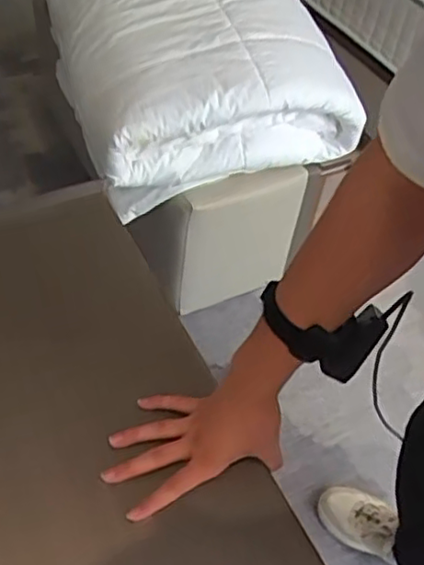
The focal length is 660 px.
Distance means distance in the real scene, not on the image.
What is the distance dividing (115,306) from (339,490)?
748 millimetres

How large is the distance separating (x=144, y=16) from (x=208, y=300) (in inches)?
27.70

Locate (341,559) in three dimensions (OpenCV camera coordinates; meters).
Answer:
(0.269, 0.576, 1.380)

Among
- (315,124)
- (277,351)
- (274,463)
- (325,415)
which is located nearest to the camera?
(277,351)

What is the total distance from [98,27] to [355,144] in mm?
635

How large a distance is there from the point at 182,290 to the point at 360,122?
575 millimetres

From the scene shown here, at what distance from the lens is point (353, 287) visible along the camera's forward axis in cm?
49.5

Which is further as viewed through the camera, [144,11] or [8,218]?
[144,11]

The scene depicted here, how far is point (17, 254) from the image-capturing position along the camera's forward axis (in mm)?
866

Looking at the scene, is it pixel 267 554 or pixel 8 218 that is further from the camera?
pixel 8 218

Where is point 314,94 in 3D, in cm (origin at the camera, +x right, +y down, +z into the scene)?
(20.8, -38.5, 133.4)

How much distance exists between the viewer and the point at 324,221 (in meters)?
0.481

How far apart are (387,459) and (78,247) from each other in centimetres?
98.7

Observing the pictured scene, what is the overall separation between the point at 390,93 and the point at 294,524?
0.405 metres

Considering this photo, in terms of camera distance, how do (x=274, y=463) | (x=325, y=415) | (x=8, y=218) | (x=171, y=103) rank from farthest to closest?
(x=325, y=415) → (x=171, y=103) → (x=8, y=218) → (x=274, y=463)

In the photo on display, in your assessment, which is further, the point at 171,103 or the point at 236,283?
the point at 236,283

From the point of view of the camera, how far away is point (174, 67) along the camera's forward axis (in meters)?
1.289

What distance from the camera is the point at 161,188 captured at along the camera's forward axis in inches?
56.39

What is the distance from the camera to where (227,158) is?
140.4 cm

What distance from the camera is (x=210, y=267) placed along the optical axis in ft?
5.274

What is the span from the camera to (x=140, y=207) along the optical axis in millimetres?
1482

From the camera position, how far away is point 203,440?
626mm

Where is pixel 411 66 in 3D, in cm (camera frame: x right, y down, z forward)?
(12.5, -13.6, 41.2)
